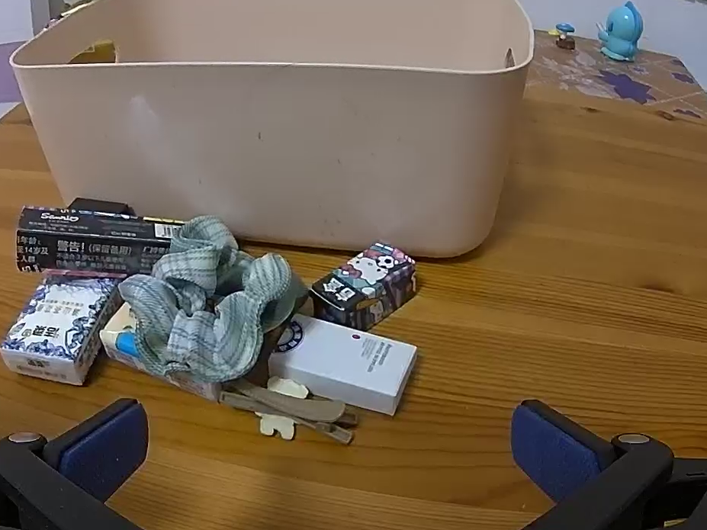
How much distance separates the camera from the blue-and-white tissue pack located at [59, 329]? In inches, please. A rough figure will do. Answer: Close to 10 in.
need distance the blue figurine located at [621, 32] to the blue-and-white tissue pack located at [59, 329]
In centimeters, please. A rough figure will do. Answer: Close to 63 cm.
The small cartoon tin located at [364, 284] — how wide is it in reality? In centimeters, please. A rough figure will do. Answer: 3 cm
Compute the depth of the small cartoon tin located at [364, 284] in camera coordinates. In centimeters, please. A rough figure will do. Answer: 27 cm or so.
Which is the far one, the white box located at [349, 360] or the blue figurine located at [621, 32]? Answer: It's the blue figurine.
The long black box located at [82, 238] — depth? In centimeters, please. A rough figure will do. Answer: The depth is 26 cm.
